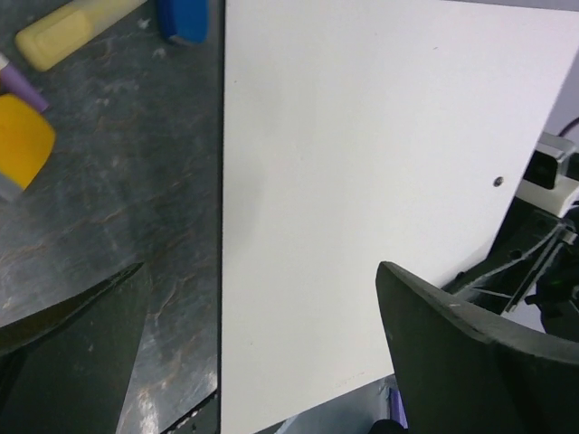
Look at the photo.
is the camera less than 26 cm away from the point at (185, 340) No
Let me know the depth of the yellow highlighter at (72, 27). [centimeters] 23.9 cm
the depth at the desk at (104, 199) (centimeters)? 28.3 cm
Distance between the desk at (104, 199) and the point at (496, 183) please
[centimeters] 29.0 cm
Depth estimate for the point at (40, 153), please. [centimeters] 22.2 cm
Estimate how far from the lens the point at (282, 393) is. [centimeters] 29.3 cm
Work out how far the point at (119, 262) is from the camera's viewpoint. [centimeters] 29.8 cm
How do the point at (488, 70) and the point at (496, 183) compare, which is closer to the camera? The point at (488, 70)
